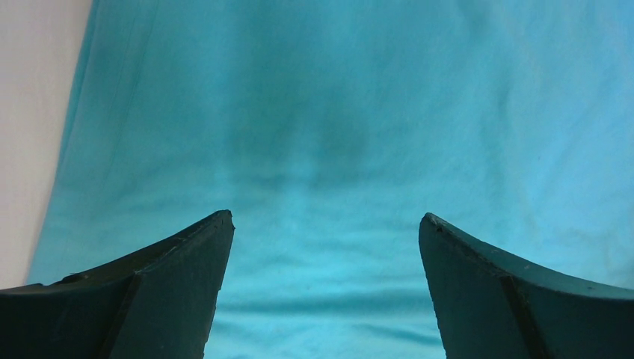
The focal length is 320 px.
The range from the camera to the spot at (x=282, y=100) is 6.1 in.
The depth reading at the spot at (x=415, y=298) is 9.5 in.
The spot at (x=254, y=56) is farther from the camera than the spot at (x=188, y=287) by 1.6 in.
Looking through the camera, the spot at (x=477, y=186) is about 8.1 in away.
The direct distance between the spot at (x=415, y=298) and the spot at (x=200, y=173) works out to 7.0 in.
